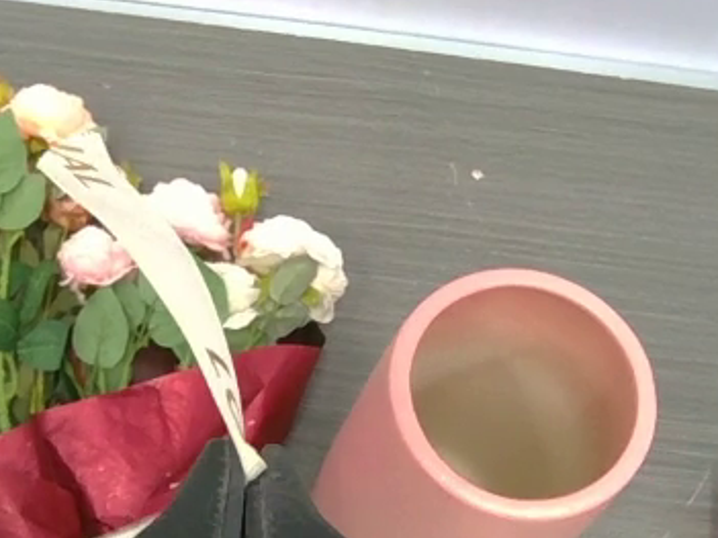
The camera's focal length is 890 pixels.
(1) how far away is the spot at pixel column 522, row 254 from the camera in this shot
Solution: 637 mm, roughly.
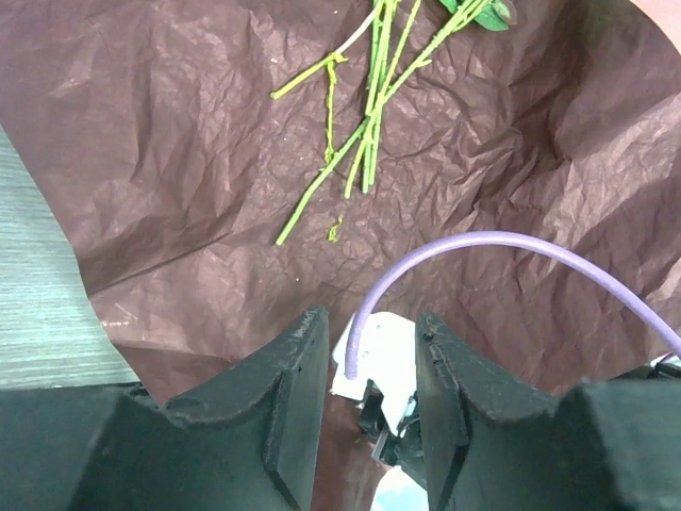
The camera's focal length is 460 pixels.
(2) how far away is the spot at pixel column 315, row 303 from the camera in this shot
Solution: 403 mm, roughly.
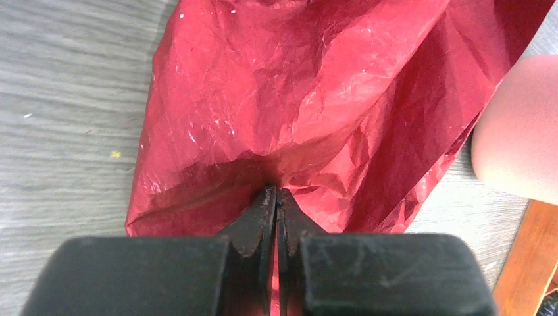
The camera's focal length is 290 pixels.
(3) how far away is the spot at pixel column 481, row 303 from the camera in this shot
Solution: 29 mm, roughly.
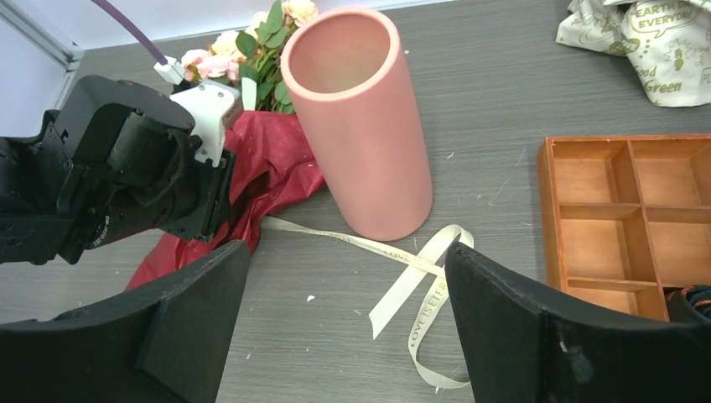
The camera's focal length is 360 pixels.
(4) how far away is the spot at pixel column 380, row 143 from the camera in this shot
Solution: 286 mm, roughly.
